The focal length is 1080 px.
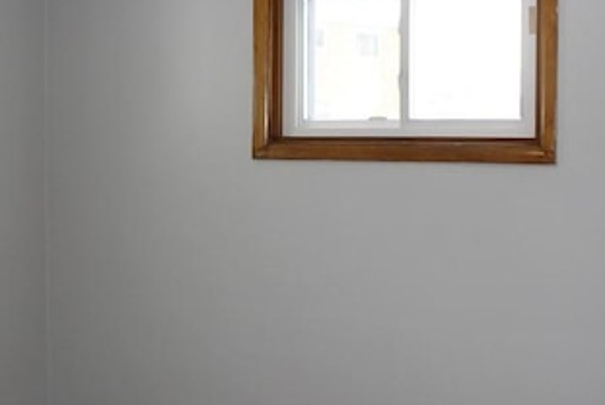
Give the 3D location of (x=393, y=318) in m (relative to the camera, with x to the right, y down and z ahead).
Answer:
(0.30, 0.38, 3.57)

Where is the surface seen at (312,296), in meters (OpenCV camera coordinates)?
(0.03, 0.32, 3.72)

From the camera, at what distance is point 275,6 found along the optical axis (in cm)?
376

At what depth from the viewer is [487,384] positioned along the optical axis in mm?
3425

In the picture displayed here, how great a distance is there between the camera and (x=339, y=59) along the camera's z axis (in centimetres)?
374

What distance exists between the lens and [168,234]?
157 inches

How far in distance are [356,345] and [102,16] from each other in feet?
5.23

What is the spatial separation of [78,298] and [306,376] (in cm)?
104

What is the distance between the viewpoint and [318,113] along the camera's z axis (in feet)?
12.4

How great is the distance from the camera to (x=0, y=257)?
4088mm

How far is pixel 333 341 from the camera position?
3682 millimetres

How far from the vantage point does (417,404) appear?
3544mm

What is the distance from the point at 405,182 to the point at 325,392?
79cm

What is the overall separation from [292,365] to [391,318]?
16.8 inches

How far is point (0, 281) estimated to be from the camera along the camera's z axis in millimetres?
4089

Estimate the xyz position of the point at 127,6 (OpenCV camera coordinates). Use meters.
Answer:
(-0.66, -0.74, 4.04)

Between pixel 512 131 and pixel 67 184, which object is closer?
pixel 512 131

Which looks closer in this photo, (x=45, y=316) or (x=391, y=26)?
(x=391, y=26)

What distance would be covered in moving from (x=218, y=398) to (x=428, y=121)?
1274 millimetres

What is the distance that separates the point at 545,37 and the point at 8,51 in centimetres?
202
